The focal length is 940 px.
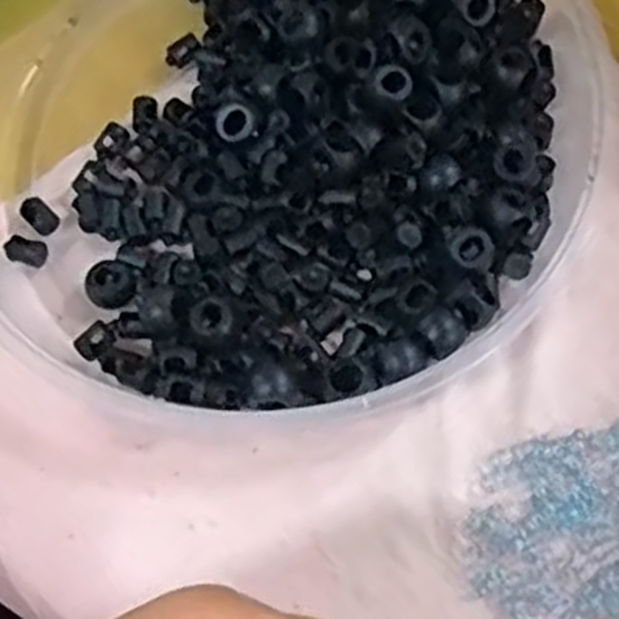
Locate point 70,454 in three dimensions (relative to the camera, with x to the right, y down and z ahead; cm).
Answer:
(-8.0, 4.9, 31.7)

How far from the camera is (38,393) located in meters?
0.326

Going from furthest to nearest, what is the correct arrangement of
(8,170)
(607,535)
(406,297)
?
(8,170), (406,297), (607,535)

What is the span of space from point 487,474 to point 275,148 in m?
0.136

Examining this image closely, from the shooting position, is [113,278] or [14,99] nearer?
[113,278]

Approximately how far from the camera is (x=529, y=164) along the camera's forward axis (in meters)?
0.322

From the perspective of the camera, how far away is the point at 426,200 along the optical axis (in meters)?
0.326

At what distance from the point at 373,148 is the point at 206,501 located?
134mm

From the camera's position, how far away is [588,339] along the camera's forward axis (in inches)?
12.58

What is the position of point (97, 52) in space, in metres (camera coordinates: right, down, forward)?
(-0.085, -0.103, 0.386)

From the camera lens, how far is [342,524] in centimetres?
30.1

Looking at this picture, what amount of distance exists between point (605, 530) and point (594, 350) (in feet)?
0.202

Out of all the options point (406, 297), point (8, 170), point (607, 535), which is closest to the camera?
point (607, 535)

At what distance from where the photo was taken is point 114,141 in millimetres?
363

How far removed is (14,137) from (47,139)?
13mm

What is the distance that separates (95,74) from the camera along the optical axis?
383mm

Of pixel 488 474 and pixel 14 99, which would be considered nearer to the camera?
pixel 488 474

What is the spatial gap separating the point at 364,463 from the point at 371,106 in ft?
0.410

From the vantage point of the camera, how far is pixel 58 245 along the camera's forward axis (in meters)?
0.351

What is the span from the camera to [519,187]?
324 mm

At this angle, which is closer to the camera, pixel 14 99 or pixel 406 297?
pixel 406 297

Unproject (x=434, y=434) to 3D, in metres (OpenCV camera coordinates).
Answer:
(0.042, 0.042, 0.311)

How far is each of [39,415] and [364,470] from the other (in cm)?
11.3
